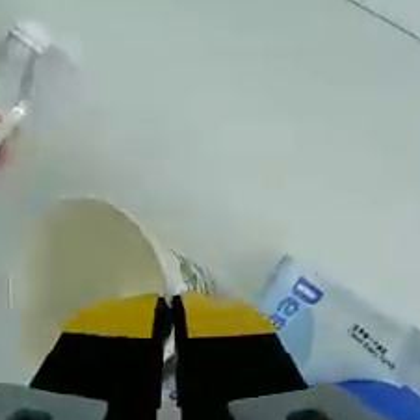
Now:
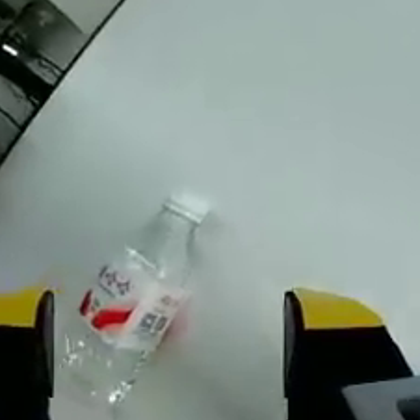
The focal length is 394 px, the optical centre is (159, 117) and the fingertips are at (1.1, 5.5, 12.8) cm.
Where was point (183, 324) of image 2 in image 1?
[14, 150]
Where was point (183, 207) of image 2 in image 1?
[26, 35]
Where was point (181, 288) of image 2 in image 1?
[12, 109]
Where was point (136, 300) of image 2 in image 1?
out of view
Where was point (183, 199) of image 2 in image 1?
[28, 28]
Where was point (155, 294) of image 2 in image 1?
out of view
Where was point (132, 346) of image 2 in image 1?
out of view
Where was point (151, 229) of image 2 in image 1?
out of view
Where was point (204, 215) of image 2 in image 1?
[46, 47]
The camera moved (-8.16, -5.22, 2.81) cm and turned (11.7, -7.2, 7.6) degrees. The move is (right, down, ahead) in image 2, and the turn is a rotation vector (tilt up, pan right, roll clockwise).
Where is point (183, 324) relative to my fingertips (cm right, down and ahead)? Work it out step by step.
In image 1: (14, 150)
Lens distortion: too large to triangulate
Depth by eye ≈ 25.0 cm
Right of the camera ≈ 1.6 cm
Down from the camera ≈ 14.6 cm
From the fingertips = (right, down, depth) - fingertips = (1.6, 14.6, 25.0) - (1.1, 5.5, 12.8) = (0.5, 9.1, 12.2) cm
Is that point where the fingertips would close? no
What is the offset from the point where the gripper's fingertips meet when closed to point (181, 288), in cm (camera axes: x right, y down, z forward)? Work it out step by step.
In image 1: (12, 109)
Lens distortion: too large to triangulate
Depth by eye ≈ 24.3 cm
Right of the camera ≈ 1.4 cm
Down from the camera ≈ 11.4 cm
From the fingertips = (right, down, depth) - fingertips = (1.4, 11.4, 24.3) - (1.1, 5.5, 12.8) = (0.3, 5.9, 11.5) cm
Is that point where the fingertips would close? no
